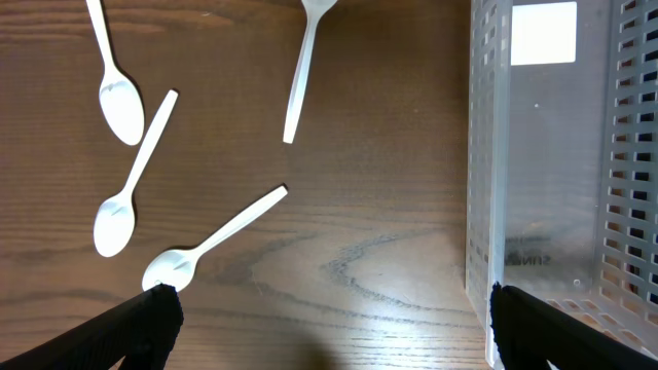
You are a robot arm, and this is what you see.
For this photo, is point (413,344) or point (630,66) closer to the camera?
Point (630,66).
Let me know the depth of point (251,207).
About 294 millimeters.
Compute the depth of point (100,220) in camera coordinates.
About 306 millimeters.
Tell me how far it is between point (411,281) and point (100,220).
About 288 millimeters.
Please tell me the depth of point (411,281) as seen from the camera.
About 289 millimeters.
